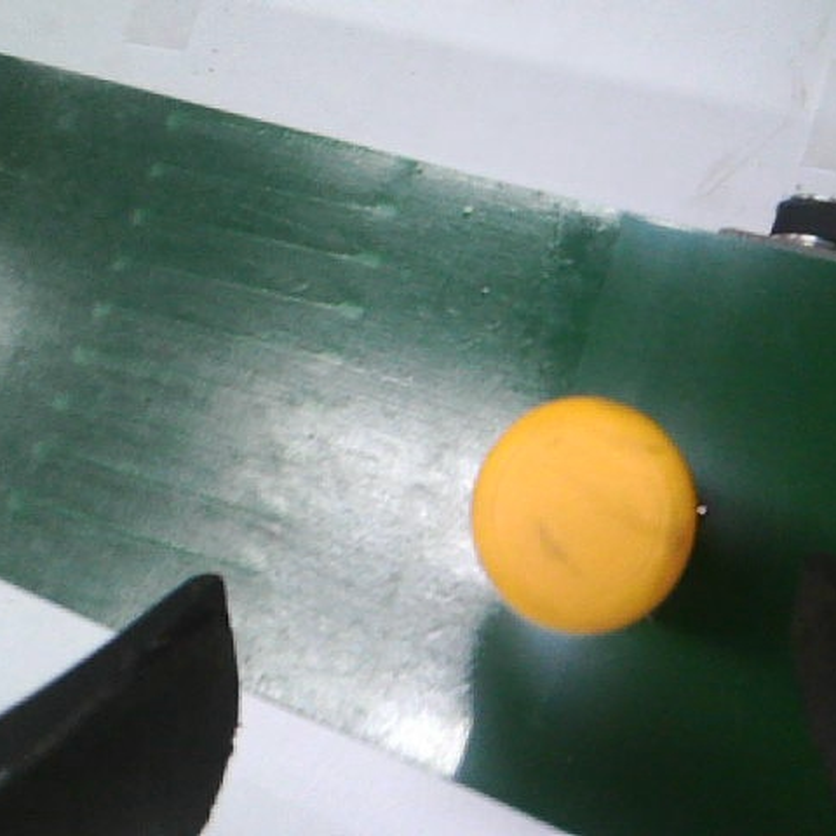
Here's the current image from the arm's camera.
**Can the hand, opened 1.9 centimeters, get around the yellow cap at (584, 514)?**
No

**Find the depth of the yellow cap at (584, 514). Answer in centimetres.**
Approx. 15 centimeters

